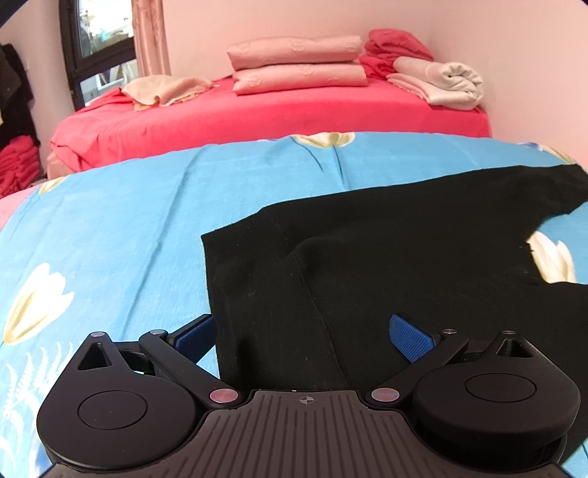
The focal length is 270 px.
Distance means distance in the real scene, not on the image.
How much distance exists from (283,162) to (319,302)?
25.5 centimetres

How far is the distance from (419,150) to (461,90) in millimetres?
668

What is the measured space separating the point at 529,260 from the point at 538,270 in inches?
0.60

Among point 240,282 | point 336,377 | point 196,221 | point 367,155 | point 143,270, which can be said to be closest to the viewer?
point 336,377

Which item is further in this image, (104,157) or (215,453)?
(104,157)

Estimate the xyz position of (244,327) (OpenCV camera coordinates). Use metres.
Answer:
(-0.044, 0.058, 0.192)

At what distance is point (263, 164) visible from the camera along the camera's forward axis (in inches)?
15.44

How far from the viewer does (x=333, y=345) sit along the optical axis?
177 mm

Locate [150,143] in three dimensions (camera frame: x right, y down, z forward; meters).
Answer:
(-0.549, -0.374, 0.810)

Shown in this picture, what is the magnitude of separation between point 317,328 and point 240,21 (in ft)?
5.31

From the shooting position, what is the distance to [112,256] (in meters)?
0.27

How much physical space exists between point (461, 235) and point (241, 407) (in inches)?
10.36

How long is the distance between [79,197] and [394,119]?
0.93 m

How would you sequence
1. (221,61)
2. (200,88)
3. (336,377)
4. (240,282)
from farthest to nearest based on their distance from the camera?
1. (221,61)
2. (200,88)
3. (240,282)
4. (336,377)

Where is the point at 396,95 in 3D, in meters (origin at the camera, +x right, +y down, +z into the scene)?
(0.342, -0.577, 0.873)

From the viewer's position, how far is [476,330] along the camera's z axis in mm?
169

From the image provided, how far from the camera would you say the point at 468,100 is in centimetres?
77.4

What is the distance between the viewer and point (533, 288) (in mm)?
186

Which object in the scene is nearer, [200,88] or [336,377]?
[336,377]

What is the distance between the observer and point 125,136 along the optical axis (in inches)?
31.06

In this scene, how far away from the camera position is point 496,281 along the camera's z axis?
0.20 m

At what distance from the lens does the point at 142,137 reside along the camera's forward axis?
0.80 m
